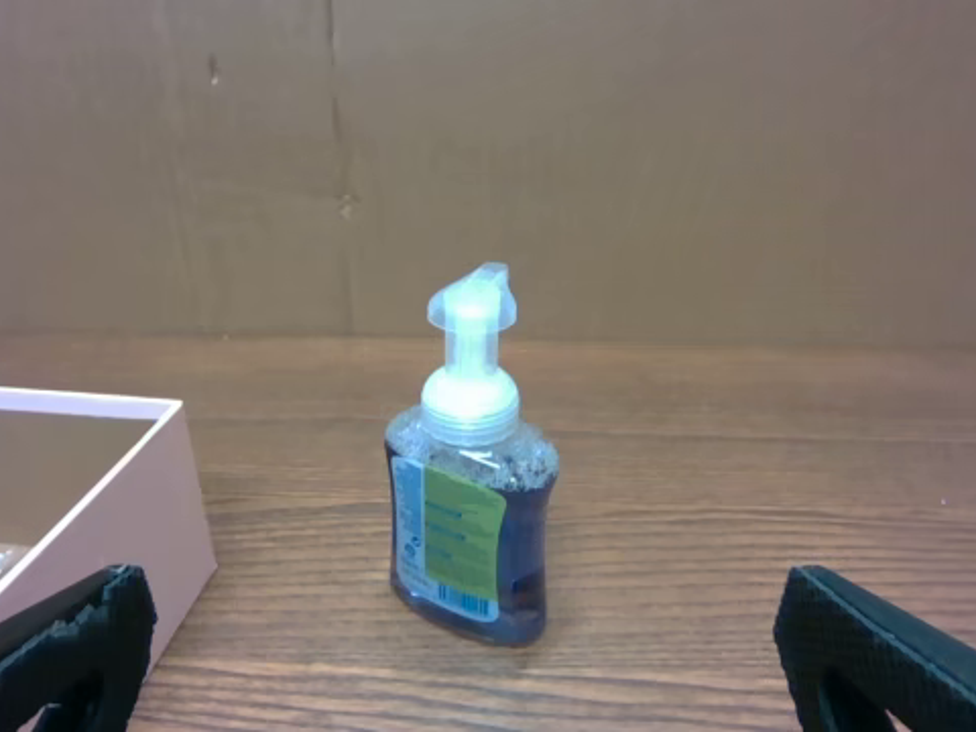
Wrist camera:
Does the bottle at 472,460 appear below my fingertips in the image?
No.

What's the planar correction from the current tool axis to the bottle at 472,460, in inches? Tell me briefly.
The gripper should go 0.2 in right and 3.2 in down.

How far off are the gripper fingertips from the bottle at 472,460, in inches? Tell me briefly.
The gap is 7.1 in.

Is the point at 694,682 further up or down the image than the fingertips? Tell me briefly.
In the image, the point at 694,682 appears further down.

